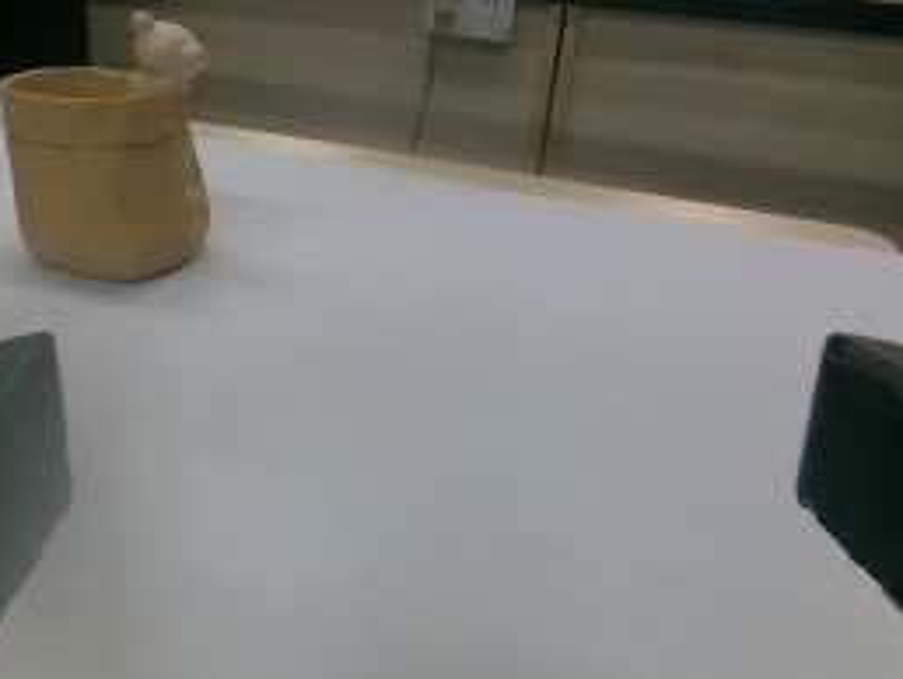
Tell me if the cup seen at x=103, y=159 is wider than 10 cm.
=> nope
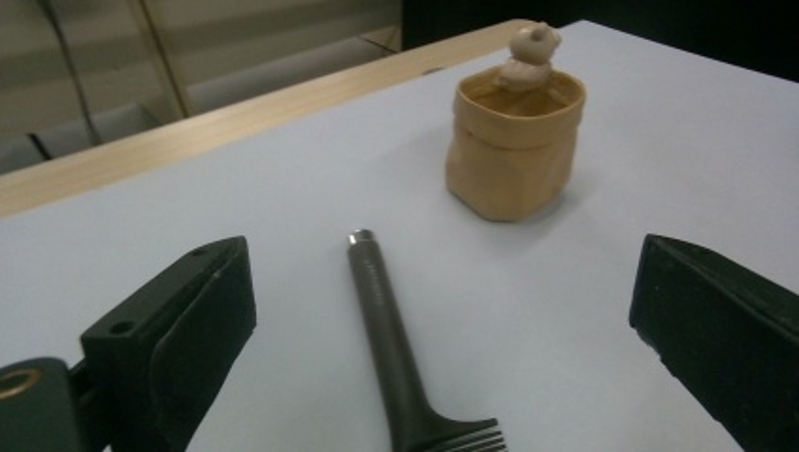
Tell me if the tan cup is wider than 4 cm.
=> yep
